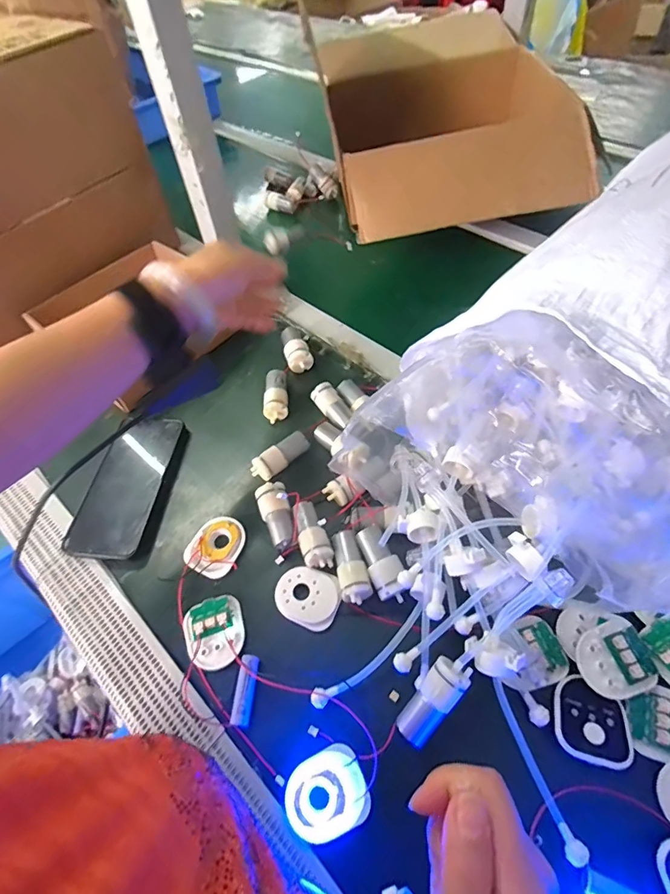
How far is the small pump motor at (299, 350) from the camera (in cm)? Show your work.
Edge pixels: (285, 327), (305, 372)
Real size ≈ 6.2 cm
Apparent size = √((305 - 285)² + (372 - 327)²) = 49 px
Focal length ≈ 450 px
Distance = focal length · real size / apparent size = 450 · 6.2 / 49 = 56.9 cm
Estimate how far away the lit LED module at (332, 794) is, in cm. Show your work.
Edge pixels: (286, 816), (364, 777)
Real size ≈ 6.2 cm
Apparent size = √((364 - 286)² + (816 - 777)²) = 87 px
Distance = focal length · real size / apparent size = 450 · 6.2 / 87 = 32.1 cm
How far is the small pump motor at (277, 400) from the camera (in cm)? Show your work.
Edge pixels: (274, 369), (274, 424)
Real size ≈ 6.4 cm
Apparent size = 424 - 369 = 55 px
Distance = focal length · real size / apparent size = 450 · 6.4 / 55 = 52.4 cm
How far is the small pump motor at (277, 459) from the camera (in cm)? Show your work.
Edge pixels: (253, 475), (307, 437)
Real size ≈ 7.1 cm
Apparent size = √((307 - 253)² + (475 - 437)²) = 66 px
Distance = focal length · real size / apparent size = 450 · 7.1 / 66 = 48.4 cm
